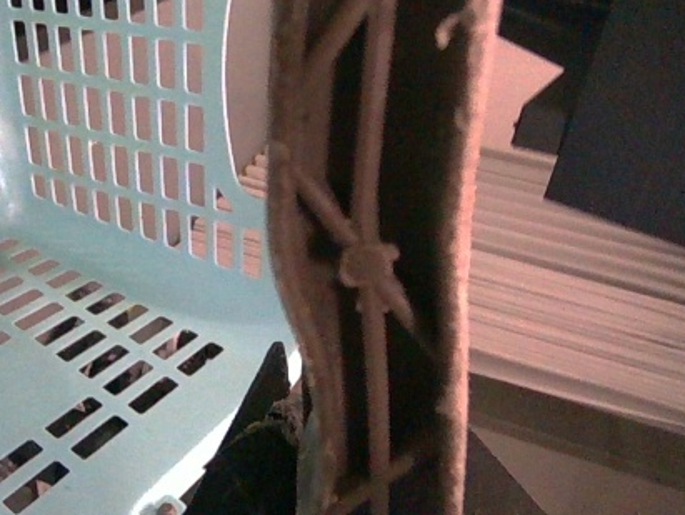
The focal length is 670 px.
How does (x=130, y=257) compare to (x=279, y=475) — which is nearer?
(x=279, y=475)

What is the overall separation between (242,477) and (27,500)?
7.79 inches

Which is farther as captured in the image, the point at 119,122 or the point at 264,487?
the point at 119,122

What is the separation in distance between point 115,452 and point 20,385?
5.8 centimetres

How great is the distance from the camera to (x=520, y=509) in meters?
0.074

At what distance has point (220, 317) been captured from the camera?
0.311 m

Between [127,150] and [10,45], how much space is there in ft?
0.274

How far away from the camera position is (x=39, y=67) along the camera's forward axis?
307 mm

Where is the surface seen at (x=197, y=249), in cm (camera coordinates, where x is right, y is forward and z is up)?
(-6.9, 31.3, 0.4)

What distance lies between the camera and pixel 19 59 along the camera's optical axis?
1.041ft

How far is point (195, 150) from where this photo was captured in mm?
288

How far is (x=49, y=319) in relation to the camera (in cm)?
30.3

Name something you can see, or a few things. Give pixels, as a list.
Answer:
- pale ribbed shelf (610, 302)

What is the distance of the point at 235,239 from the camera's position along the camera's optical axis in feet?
0.970

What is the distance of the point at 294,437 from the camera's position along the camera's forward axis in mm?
82

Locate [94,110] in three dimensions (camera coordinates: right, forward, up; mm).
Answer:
(-126, 324, 74)
